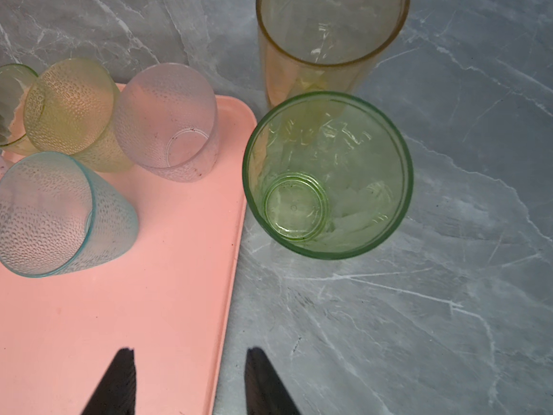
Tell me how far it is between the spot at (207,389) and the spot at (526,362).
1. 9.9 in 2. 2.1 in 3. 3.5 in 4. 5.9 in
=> 1
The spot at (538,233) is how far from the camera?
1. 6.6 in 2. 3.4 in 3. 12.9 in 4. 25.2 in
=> 3
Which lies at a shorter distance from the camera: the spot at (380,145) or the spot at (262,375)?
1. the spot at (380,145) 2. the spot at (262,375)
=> 2
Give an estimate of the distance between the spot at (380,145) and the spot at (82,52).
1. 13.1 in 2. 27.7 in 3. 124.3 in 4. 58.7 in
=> 1
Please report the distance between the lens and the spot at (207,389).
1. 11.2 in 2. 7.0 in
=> 1
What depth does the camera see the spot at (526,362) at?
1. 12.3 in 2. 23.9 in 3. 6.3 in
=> 1
